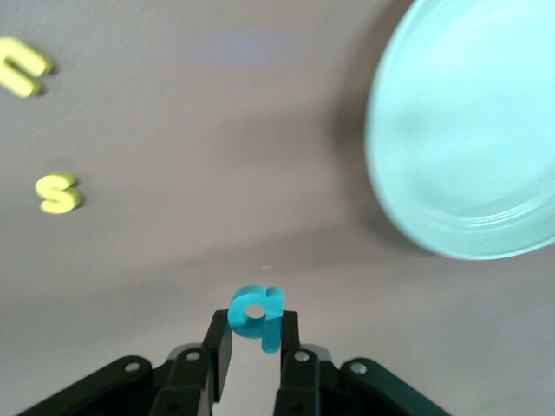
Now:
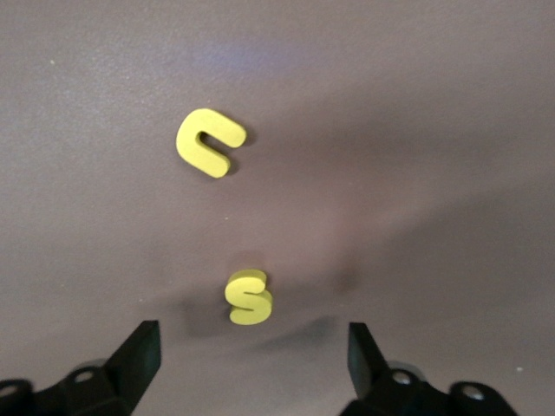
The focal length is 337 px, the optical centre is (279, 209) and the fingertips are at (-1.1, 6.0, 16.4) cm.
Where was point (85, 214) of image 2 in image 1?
out of view
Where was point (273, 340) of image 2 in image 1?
[81, 228]
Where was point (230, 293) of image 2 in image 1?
[39, 188]
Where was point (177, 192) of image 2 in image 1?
out of view
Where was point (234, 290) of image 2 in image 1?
[43, 186]
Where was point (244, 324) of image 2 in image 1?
[52, 212]
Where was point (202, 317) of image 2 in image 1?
[20, 206]
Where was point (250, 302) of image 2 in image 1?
[57, 196]
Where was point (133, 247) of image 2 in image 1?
out of view
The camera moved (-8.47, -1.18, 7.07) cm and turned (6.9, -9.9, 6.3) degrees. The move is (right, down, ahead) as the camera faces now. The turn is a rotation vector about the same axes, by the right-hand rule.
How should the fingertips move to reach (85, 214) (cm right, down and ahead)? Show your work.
Same point in image 1: out of view, so can't triangulate
Depth by eye ≈ 15.0 cm
Right of the camera = (x - centre x) · depth / focal length = (85 - 279) · 15.0 / 337 = -8.6 cm
Down from the camera = (y - centre y) · depth / focal length = (214 - 209) · 15.0 / 337 = 0.2 cm
From the fingertips = (right, down, depth) - fingertips = (-8.6, 0.2, 15.0) - (-1.1, 6.0, 16.4) = (-7.5, -5.8, -1.4) cm
Between the fingers? no
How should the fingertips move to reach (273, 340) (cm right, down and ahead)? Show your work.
Same point in image 1: (81, 228)
Lens distortion: small
Corrected for the turn = (81, 228) rotated by (-6.9, 9.9, -6.3) degrees = (155, 283)
Shift in x = 155 - 273 = -118 px
Pixels from centre = 155 - 279 = -124 px
Depth = (focal length · move right - pixels from centre · move ahead) / shift = (337 · (-8.47) - (-124) · 7.07) / (-118) = (-2854.39 - (-876.68)) / (-118) = -1977.71 / (-118) = 16.8 cm
Right of the camera = (x - centre x) · depth / focal length = (273 - 279) · 16.8 / 337 = -0.3 cm
Down from the camera = (y - centre y) · depth / focal length = (340 - 209) · 16.8 / 337 = 6.5 cm
From the fingertips = (right, down, depth) - fingertips = (-0.3, 6.5, 16.8) - (-1.1, 6.0, 16.4) = (0.8, 0.5, 0.4) cm
Between the fingers? yes
